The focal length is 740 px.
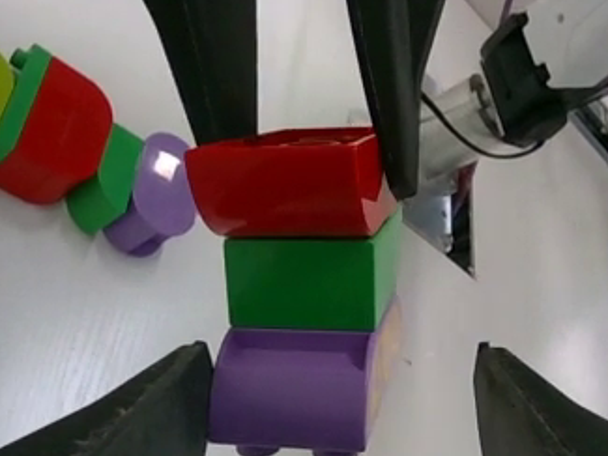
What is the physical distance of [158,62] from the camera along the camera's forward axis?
472 mm

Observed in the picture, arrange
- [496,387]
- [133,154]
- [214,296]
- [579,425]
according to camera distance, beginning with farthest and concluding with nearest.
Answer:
[214,296] > [133,154] > [496,387] > [579,425]

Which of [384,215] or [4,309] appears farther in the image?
[4,309]

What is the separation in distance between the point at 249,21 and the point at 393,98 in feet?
0.19

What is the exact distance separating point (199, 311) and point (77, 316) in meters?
0.07

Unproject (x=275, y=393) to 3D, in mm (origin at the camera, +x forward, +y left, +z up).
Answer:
(140, 5, -32)

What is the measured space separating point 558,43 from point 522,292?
27.4 cm

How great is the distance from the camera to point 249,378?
0.14m

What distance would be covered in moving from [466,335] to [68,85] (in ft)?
1.21

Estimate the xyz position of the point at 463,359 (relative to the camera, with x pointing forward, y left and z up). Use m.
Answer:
(0.576, -0.128, -0.106)

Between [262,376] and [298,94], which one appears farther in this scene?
[298,94]

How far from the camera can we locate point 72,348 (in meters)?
0.35

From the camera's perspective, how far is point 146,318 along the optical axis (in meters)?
0.39

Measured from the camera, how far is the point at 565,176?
92.0 centimetres

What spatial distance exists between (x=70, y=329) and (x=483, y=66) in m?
0.39

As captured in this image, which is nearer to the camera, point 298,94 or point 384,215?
point 384,215

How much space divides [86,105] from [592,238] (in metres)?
0.71

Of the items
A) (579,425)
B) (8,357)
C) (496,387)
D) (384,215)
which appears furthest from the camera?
(8,357)

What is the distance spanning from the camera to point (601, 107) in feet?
3.87

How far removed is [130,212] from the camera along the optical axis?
1.233 ft

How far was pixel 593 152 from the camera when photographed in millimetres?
1039

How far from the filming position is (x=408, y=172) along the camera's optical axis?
0.15 meters

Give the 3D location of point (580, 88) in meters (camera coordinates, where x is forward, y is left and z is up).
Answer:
(0.531, -0.205, 0.103)
